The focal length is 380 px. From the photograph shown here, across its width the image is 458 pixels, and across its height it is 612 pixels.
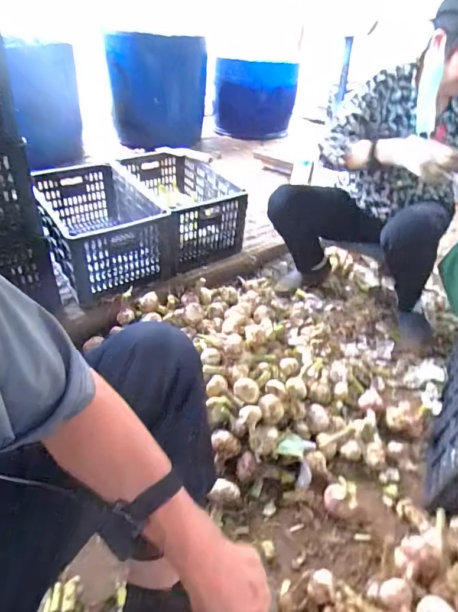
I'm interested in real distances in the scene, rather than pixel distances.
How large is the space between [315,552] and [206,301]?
0.708 meters

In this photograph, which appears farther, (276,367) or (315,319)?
(315,319)

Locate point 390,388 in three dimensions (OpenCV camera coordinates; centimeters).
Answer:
(43.0, 21.8, 103.9)

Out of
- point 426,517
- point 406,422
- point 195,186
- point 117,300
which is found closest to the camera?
point 426,517

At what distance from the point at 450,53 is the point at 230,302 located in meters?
0.834

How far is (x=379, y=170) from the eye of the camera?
1118 mm

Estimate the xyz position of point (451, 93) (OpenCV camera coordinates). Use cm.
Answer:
(57.6, -55.3, 98.5)

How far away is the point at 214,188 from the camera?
1.367 meters

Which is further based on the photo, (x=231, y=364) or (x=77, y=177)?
(x=77, y=177)

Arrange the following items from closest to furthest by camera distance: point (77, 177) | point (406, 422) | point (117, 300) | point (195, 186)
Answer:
point (406, 422)
point (117, 300)
point (77, 177)
point (195, 186)

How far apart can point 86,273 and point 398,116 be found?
977mm

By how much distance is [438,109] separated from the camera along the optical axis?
1012 millimetres

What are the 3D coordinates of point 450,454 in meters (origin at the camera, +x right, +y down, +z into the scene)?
(0.463, 0.308, 0.822)

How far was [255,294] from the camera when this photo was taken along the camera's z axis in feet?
4.159

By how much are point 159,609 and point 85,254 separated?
76.9 centimetres

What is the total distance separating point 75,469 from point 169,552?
124 mm

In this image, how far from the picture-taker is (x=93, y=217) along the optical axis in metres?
1.400

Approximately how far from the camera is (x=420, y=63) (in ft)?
3.334

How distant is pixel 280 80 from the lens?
2.270 meters

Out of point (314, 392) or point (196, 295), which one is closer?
point (314, 392)

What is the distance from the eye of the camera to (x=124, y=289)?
1.107 meters

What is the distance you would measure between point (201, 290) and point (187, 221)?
22.2cm

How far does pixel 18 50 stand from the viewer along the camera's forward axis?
1557 mm
